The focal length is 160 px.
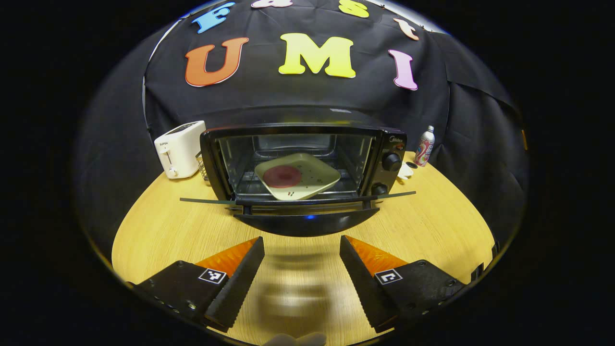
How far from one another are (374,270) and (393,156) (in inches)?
7.75

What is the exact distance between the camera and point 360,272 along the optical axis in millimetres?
83

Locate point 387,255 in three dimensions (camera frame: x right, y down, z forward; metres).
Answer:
(0.065, 0.072, 0.095)

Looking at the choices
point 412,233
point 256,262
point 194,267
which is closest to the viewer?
point 194,267

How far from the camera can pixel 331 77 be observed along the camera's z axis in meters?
0.49

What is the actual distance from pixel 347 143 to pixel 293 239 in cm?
24.2

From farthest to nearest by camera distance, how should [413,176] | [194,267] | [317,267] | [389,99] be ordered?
[389,99], [413,176], [317,267], [194,267]

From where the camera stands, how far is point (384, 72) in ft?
1.55

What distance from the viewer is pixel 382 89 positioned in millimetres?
518

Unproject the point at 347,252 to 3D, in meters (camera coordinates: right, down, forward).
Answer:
(0.037, 0.077, 0.119)

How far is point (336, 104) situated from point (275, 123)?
46.6cm

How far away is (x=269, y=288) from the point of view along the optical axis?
0.16 meters

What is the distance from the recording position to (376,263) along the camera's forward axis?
8.7 centimetres

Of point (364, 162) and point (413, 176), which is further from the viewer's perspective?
point (413, 176)

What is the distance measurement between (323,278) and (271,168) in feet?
0.80

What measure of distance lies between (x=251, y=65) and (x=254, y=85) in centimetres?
10.9

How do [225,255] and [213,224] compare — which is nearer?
[225,255]

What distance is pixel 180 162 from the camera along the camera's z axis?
1.048 feet

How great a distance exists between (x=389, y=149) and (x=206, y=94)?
2.167ft

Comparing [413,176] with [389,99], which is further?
[389,99]

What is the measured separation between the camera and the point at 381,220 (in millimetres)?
270

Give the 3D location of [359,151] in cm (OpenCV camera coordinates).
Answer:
(9.6, -5.3, 26.4)

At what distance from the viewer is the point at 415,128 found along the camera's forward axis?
628 mm
